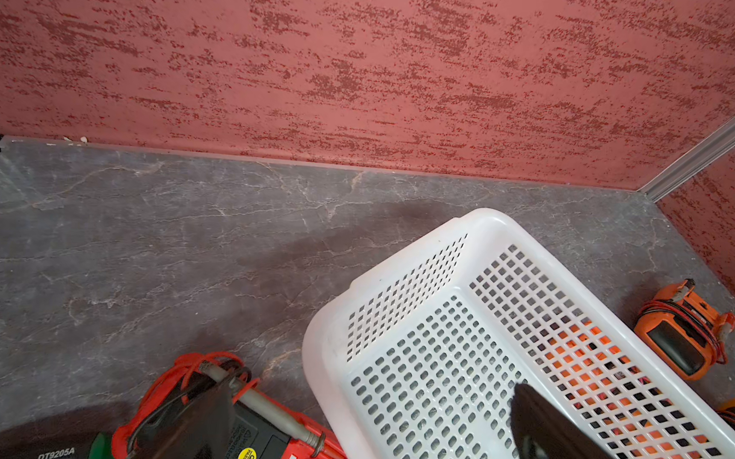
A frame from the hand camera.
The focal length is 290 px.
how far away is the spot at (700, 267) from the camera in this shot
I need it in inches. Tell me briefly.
Along the camera's viewing axis, the spot at (700, 267) is 21.3 in out.
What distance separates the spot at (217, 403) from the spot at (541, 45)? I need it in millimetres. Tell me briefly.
The 3D distance between the spot at (217, 403) and the spot at (541, 45) comes to 496 mm.
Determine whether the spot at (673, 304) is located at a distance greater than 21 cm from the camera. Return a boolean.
true
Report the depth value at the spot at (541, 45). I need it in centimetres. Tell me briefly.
The z-distance from the camera to the spot at (541, 45) is 38.9 cm.
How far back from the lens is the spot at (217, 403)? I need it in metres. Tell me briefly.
The estimated depth of the spot at (217, 403) from the camera is 0.086 m.
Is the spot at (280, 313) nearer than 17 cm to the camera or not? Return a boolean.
false
